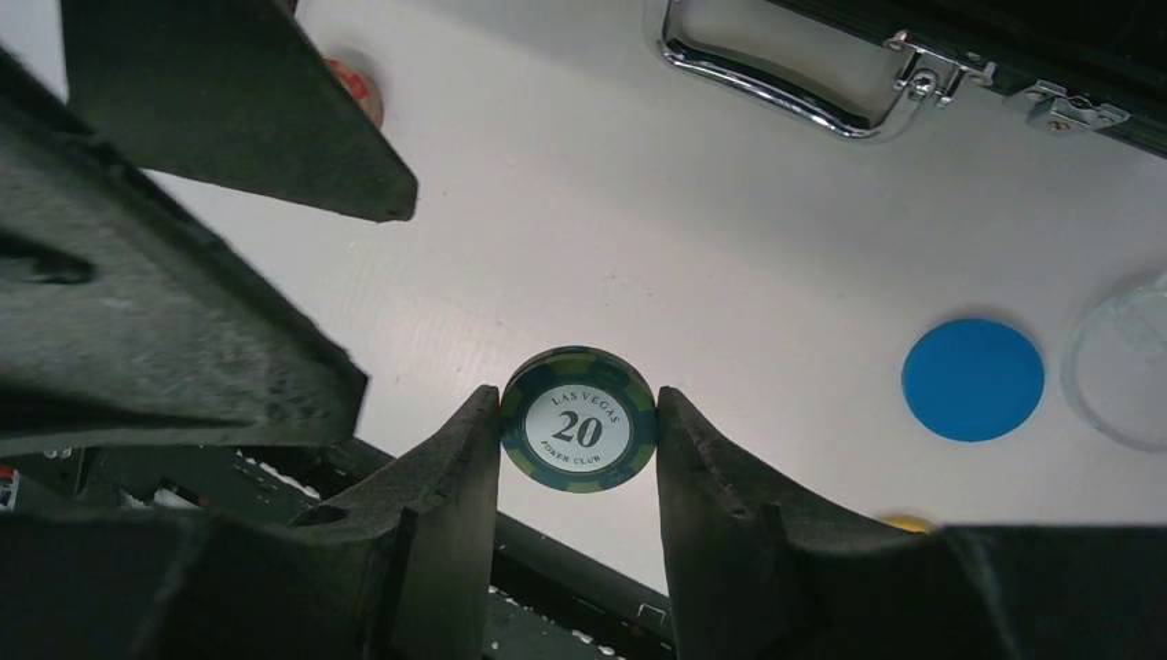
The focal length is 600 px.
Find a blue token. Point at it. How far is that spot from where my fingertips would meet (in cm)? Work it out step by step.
Where the fingertips would meet: at (582, 397), depth ≈ 14.9 cm
Blue token: at (975, 370), depth ≈ 23.4 cm
Forward = object depth - fingertip depth = 23.4 - 14.9 = 8.5 cm
Right of the fingertips ≈ 15.5 cm
Down from the fingertips ≈ -0.1 cm
Straight-line distance = √(forward² + right² + down²) = √(8.5² + 15.5² + (-0.1)²) = 17.7 cm
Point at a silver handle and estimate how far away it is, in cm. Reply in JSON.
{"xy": [783, 95], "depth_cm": 22.4}
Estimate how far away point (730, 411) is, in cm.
26.3
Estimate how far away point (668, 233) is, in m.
0.253
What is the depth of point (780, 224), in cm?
24.3
